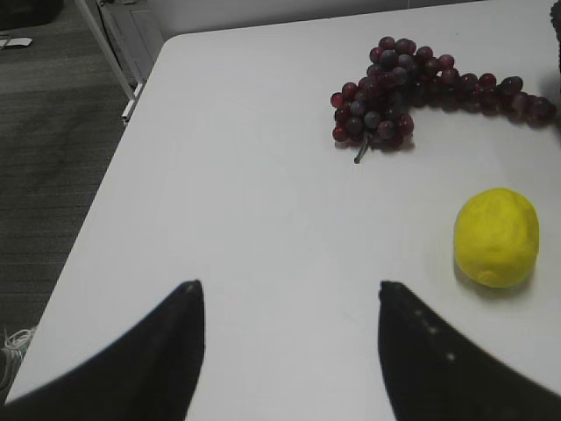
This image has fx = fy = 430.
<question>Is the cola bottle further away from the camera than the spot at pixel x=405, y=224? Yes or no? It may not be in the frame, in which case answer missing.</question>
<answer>missing</answer>
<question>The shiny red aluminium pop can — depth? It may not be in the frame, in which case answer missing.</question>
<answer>missing</answer>
<question>Point to a lemon-like fruit. It may not be in the frame, in which case answer missing.</question>
<answer>x=495, y=238</answer>
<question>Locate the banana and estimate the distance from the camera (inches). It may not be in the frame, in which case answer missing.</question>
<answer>missing</answer>
